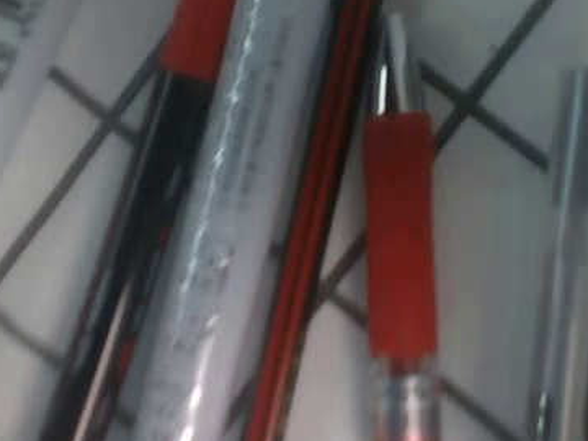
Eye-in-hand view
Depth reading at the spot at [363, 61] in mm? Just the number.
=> 170
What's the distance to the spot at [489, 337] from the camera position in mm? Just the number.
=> 172
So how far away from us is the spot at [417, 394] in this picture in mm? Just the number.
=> 167
